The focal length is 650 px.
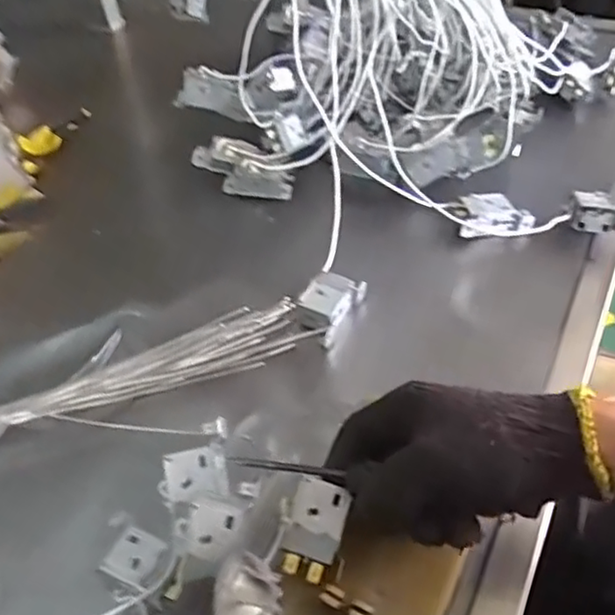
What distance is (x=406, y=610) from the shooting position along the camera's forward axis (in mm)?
368

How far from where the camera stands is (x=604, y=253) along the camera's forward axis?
56.5cm

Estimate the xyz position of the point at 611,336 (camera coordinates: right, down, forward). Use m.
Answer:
(0.682, 0.066, 1.452)

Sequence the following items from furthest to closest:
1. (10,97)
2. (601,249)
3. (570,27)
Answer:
(10,97) > (570,27) > (601,249)

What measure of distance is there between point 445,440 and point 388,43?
0.401 m

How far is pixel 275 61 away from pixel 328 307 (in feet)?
0.954

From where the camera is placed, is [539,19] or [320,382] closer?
[320,382]

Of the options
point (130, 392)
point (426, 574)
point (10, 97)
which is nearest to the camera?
point (426, 574)

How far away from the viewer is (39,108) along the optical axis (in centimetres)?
86.1

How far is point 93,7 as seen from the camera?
3.100ft

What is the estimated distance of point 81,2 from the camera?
93.6 centimetres

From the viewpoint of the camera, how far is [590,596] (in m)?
0.458

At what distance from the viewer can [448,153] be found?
611 mm

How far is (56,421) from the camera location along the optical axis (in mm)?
462

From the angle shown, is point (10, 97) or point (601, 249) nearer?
point (601, 249)

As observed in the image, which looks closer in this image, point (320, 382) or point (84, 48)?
point (320, 382)

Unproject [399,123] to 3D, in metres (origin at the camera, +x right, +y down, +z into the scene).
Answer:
(0.095, -0.189, 0.664)

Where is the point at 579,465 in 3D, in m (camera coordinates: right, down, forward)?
(0.135, 0.079, 0.322)

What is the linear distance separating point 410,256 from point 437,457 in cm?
31.3

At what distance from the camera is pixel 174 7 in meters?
0.737

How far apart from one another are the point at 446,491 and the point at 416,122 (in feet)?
1.414

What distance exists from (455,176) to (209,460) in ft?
1.285

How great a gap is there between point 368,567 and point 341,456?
6.5 cm
